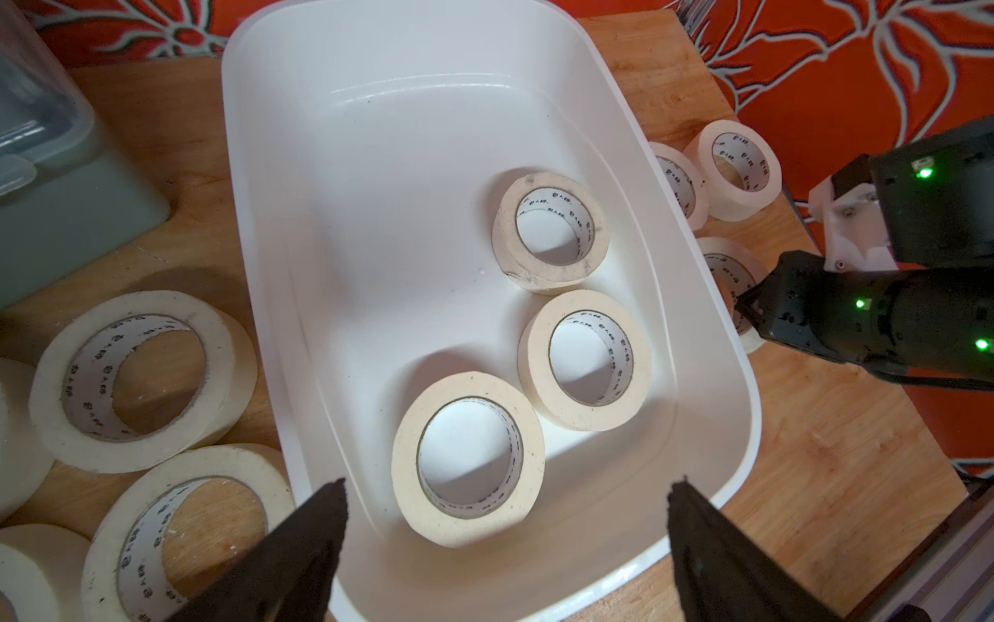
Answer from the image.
Quick check: is the end effector to the left of the white storage box at pixel (395, 107)?
[A] No
[B] Yes
A
For the white storage box at pixel (395, 107), the stationary target, which direction must the roll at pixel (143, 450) be moved horizontally in the image?
[A] right
[B] left
A
Would going 67 millimetres forward take the gripper's fingertips beyond the roll?
[A] Yes
[B] No
B
In the wrist camera image, which vertical direction is the white storage box at pixel (395, 107) from the roll? Pick down or up.
[A] down
[B] up
B
Does moving the roll to where the white storage box at pixel (395, 107) is mean moving it farther from the camera or closer to the camera?
[A] farther
[B] closer
A
